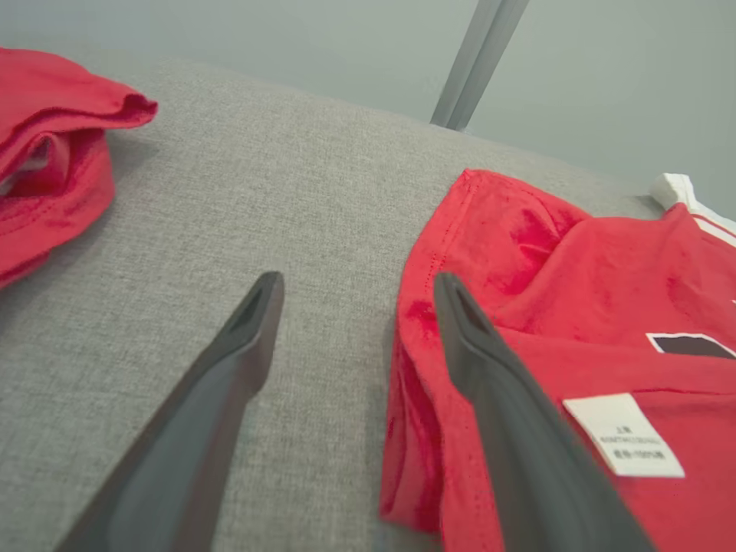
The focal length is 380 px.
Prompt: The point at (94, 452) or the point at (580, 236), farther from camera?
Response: the point at (580, 236)

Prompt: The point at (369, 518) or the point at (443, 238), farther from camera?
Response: the point at (443, 238)

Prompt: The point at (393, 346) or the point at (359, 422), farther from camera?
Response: the point at (393, 346)

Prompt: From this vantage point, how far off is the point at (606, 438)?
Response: 12.5 centimeters

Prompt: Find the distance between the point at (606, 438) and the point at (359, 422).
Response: 8.0 centimeters

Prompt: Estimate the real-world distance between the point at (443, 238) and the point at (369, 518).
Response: 13.6 centimeters

